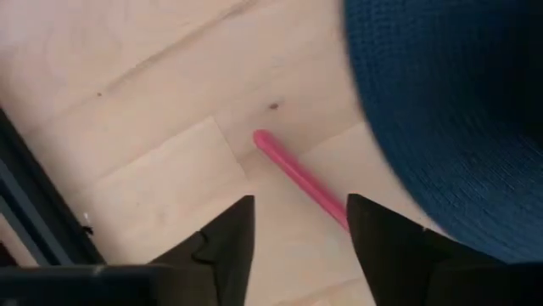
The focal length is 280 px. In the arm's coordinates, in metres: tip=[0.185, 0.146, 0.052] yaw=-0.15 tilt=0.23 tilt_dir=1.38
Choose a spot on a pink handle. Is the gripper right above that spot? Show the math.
Pink handle: pixel (268, 144)
Spot straight below the gripper: (289, 175)
Gap right in the image ≈ -0.013 m
Gap up in the image ≈ 0.019 m
Image right, in the arm's axes = (cos(yaw), sin(yaw)) = (cos(-0.15), sin(-0.15)) = (0.989, -0.149)
Image up, in the arm's axes = (-sin(yaw), cos(yaw)) = (0.149, 0.989)
Move = gap right * image right + gap up * image up = -0.013 * (0.989, -0.149) + 0.019 * (0.149, 0.989) = (-0.010, 0.021) m
New position = tip + move = (0.185, 0.146) + (-0.010, 0.021) = (0.175, 0.167) m
Length of the move = sqrt((-0.010)^2 + 0.021^2) = 0.023 m
Lined up (within 0.02 m)? 0.023 >= 0.02, so no
